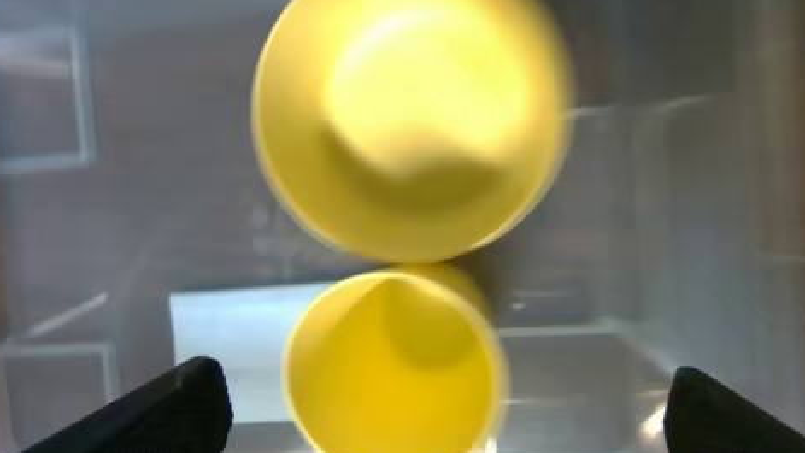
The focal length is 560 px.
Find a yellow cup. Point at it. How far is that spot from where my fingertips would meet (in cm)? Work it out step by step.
Where the fingertips would meet: at (438, 410), depth ≈ 9.5 cm
Yellow cup: at (416, 86), depth ≈ 25.6 cm
Ahead = object depth - fingertip depth = 25.6 - 9.5 = 16.1 cm
Right of the fingertips ≈ -1.1 cm
Down from the fingertips ≈ -9.0 cm
Distance = √(ahead² + right² + down²) = √(16.1² + (-1.1)² + (-9.0)²) = 18.5 cm
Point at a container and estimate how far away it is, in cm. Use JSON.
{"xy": [89, 211], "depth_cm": 30.2}
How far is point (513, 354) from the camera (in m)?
0.276
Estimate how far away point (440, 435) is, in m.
0.225
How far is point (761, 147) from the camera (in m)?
0.257
